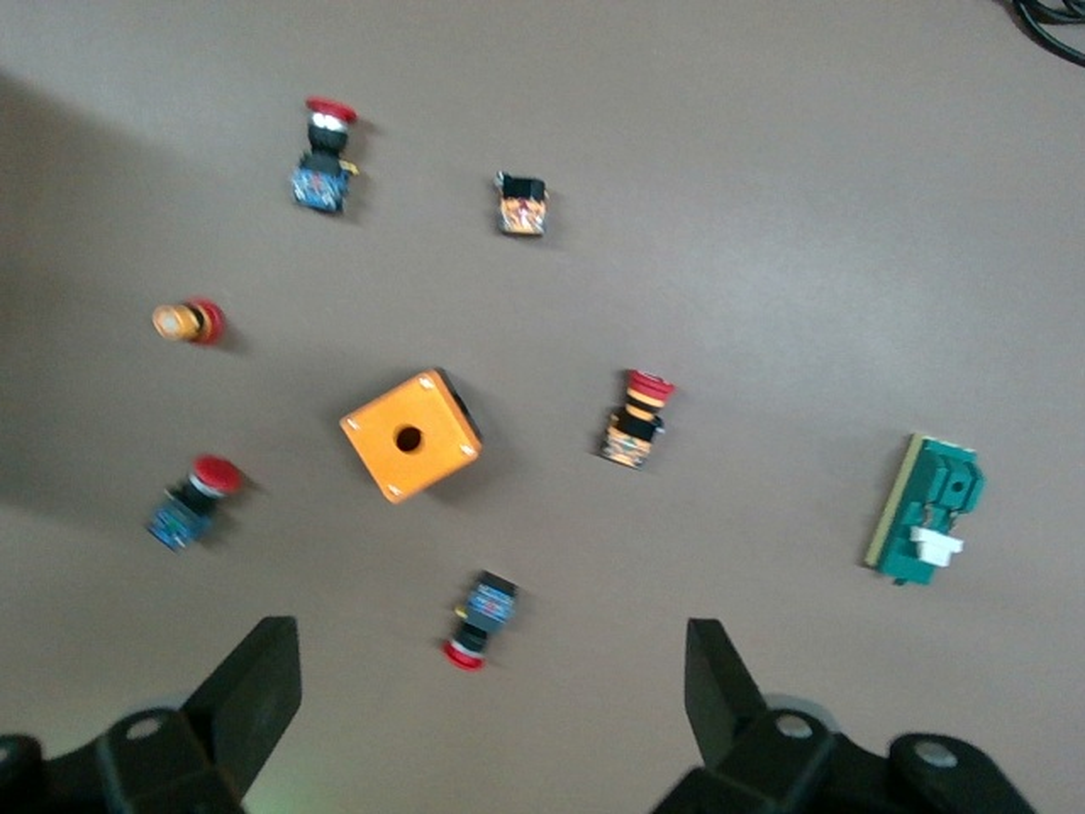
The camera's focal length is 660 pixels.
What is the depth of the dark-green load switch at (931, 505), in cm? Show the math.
Real span ~ 12.2 cm
Endpoints: (901, 583), (955, 446)
Span in the image = sqrt((955 - 901)**2 + (583 - 446)**2) = 147 px
Depth = focal length * real span / span in the image = 660 * 12.2 / 147 = 54.8 cm
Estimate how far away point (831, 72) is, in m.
0.50
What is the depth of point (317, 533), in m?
0.57
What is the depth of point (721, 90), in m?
0.51
